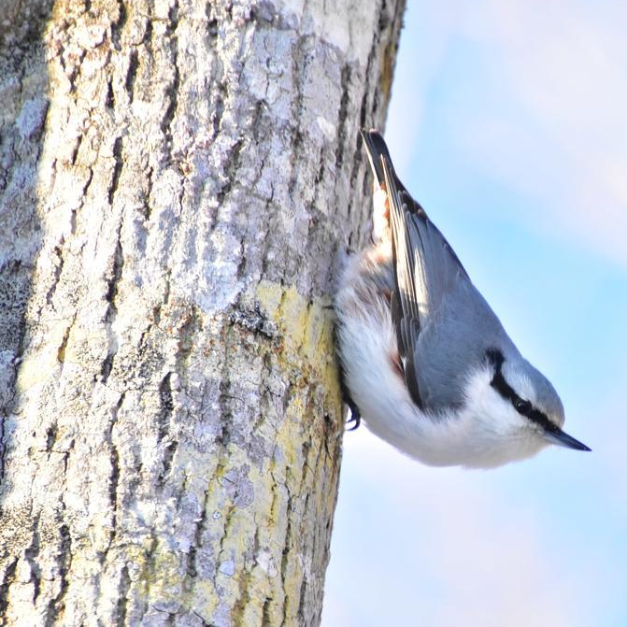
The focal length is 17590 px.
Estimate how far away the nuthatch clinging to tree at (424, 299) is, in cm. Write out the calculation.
Endpoints: (364, 129), (585, 450)
True size ≈ 13.0 cm
Size in pixels = √((585 - 364)² + (450 - 129)²) = 390 px
Distance = focal length × true size / size in pixels = 17590 × 13.0 / 390 = 586.3 cm
